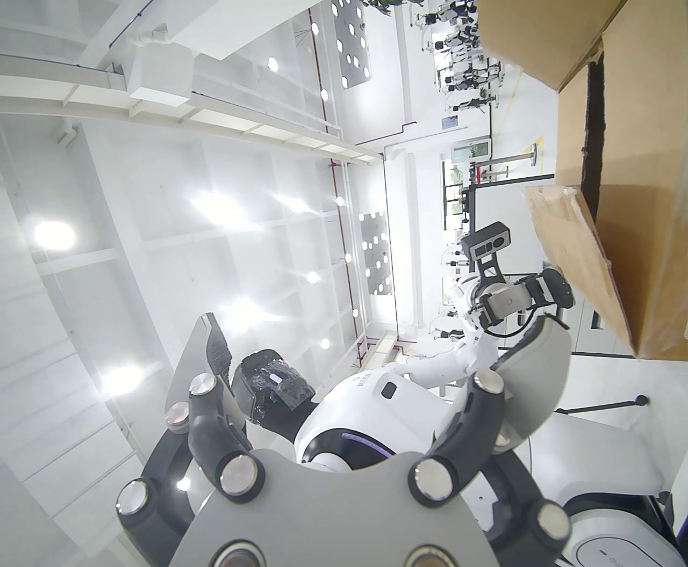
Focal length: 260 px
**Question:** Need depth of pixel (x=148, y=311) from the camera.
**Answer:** 9.7 feet

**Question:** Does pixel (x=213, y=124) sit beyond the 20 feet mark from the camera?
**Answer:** No

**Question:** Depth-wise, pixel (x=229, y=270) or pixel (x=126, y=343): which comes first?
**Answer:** Pixel (x=126, y=343)

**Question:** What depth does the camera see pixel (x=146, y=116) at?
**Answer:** 9.1 feet

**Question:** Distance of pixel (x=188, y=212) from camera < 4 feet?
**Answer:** No

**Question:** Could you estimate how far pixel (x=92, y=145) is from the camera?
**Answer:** 8.2 feet

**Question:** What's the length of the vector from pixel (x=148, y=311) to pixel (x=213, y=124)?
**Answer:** 8.3 feet

